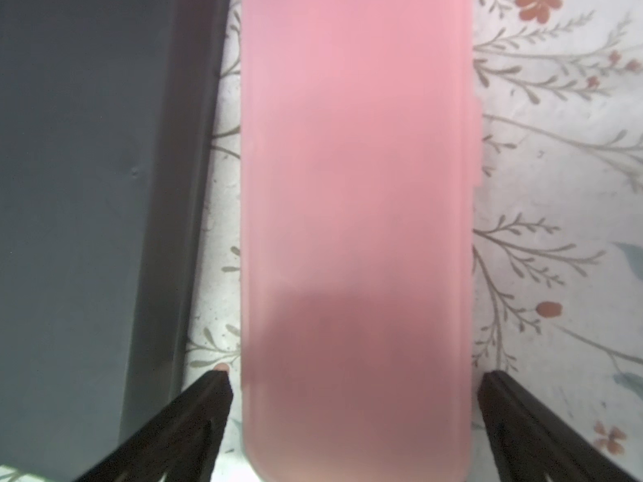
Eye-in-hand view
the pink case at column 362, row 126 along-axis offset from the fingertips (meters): 0.046
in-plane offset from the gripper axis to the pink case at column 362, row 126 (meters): right 0.002, then up 0.075
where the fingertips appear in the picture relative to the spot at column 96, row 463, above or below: above
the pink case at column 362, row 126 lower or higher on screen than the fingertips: higher
